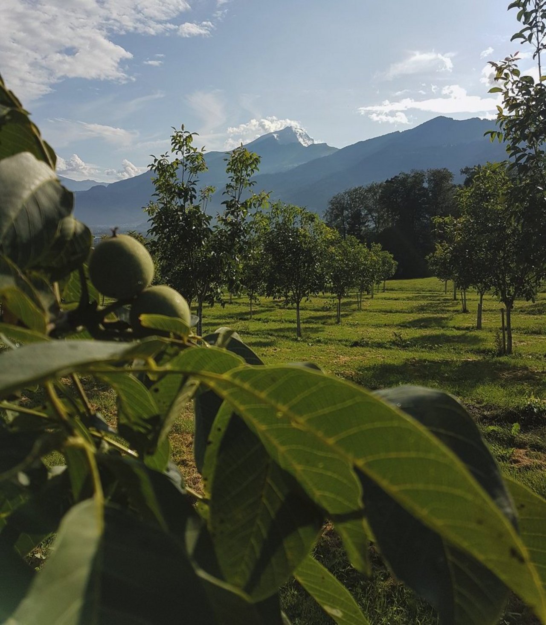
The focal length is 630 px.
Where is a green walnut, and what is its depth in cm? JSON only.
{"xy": [120, 267], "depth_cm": 43.4}
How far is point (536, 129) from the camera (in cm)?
60.3
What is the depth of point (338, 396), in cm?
42.4
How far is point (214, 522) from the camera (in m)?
0.428
